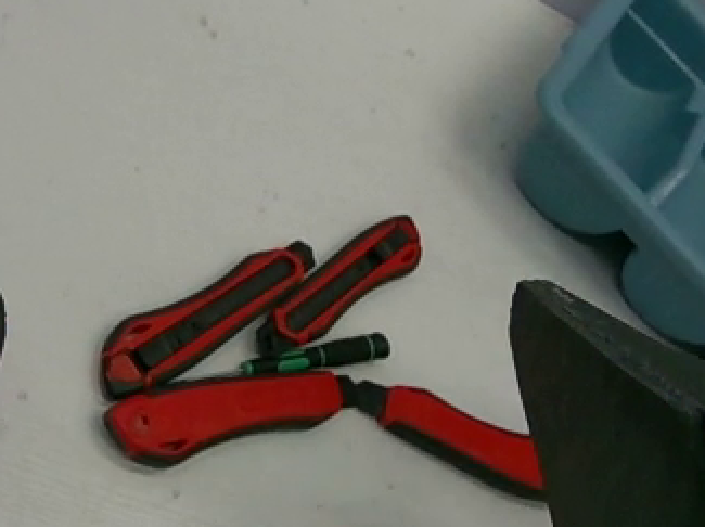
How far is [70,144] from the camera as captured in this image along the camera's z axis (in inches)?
18.85

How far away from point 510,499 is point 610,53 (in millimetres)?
470

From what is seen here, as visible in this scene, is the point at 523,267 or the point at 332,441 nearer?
the point at 332,441

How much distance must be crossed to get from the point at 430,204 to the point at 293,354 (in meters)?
0.185

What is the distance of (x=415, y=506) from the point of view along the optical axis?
51.0 centimetres

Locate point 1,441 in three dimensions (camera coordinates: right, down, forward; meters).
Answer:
(-0.167, 0.084, 0.396)

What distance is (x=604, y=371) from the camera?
0.365 feet

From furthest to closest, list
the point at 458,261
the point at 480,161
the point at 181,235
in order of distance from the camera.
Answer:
the point at 480,161 > the point at 458,261 > the point at 181,235

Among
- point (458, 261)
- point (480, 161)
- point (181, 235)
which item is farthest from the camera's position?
point (480, 161)

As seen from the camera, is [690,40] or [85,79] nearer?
[85,79]

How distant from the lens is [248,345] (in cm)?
49.0

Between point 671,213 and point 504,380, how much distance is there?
277mm

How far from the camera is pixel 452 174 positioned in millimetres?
646

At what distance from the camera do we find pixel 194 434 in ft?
1.408

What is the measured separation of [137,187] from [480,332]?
0.255m

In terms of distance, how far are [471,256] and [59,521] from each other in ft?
1.120

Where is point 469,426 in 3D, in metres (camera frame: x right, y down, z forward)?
(0.070, 0.099, 0.532)

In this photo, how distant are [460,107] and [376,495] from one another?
329mm

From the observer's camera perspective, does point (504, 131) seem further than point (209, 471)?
Yes

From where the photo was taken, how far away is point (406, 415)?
1.687ft

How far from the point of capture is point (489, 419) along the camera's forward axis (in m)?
0.567

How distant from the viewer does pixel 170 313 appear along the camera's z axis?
0.451 m

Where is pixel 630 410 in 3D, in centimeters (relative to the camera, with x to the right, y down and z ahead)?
(3.2, 1.7, 10.4)
